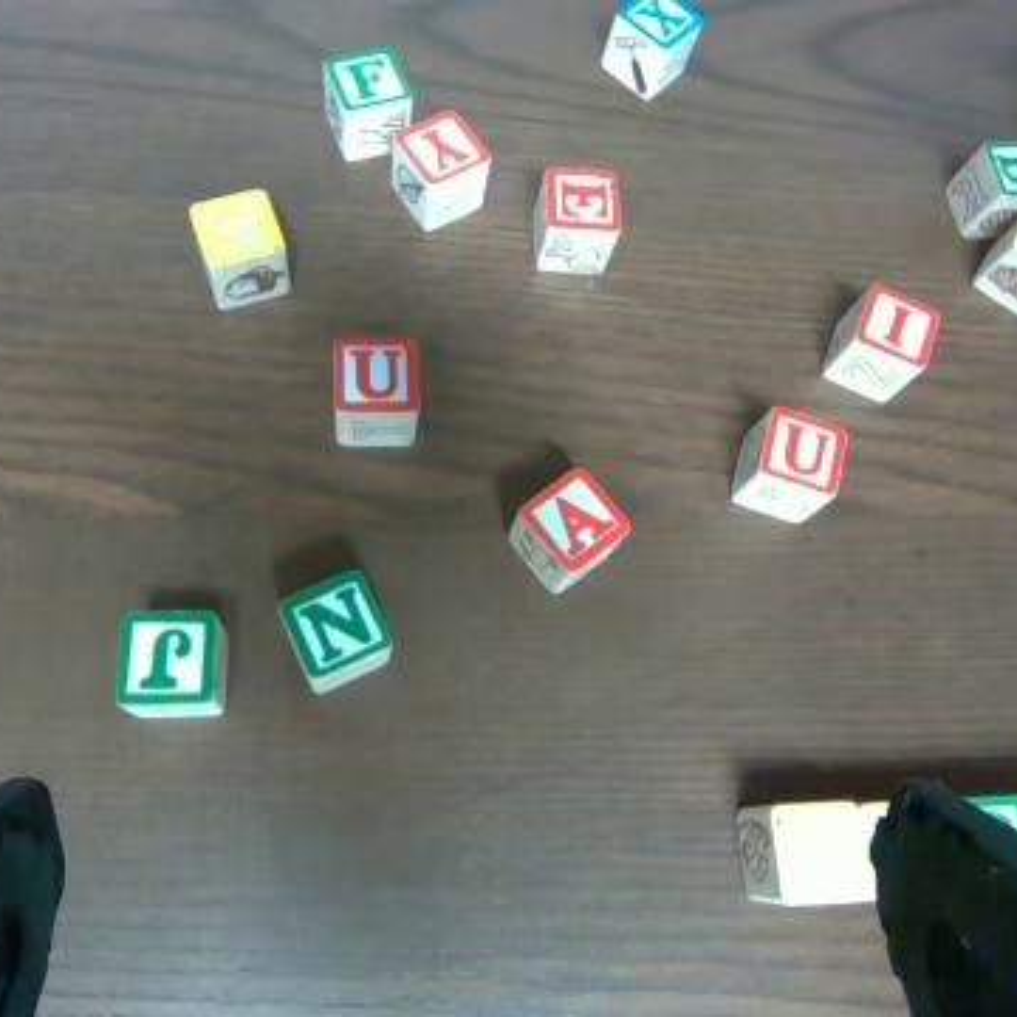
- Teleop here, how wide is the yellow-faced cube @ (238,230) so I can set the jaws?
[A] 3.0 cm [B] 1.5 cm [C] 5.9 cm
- [A]
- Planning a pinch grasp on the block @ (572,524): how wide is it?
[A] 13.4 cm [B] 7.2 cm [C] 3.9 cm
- [C]
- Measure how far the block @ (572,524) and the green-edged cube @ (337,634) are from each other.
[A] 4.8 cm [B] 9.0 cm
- [B]
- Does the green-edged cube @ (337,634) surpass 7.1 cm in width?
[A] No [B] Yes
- [A]
